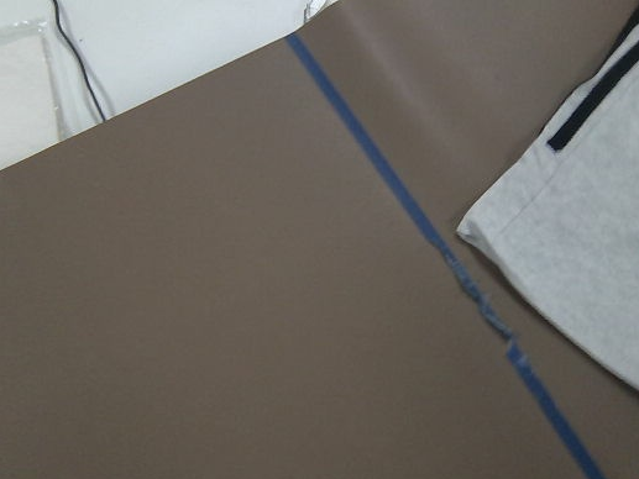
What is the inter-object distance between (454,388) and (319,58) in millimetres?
266

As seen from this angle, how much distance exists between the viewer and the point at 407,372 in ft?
1.20

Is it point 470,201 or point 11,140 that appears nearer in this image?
point 470,201

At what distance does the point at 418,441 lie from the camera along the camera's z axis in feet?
1.15

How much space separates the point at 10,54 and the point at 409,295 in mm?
457

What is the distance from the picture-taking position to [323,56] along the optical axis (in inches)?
17.76

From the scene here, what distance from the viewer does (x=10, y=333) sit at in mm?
368

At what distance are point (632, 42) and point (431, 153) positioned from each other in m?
0.20

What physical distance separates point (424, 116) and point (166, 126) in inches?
7.56

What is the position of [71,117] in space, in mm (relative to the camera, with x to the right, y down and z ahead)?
(-231, -113, 543)

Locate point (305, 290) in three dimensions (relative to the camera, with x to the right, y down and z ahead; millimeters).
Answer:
(-9, 34, 384)

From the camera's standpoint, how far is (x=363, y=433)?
0.35 meters

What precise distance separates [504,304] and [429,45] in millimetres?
215

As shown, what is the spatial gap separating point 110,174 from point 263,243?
12.0 centimetres

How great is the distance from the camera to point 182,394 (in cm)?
35.8

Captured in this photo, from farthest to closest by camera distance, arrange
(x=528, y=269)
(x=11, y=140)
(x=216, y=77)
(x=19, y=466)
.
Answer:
(x=11, y=140) → (x=216, y=77) → (x=528, y=269) → (x=19, y=466)

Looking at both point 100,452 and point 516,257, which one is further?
point 516,257

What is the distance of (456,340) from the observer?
1.231 ft

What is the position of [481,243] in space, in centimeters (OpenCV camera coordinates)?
(11.3, 0.3, 39.8)

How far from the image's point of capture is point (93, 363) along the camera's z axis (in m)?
0.36

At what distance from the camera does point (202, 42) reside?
1.906ft

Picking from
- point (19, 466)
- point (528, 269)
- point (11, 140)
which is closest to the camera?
point (19, 466)

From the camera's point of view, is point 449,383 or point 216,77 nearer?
point 449,383
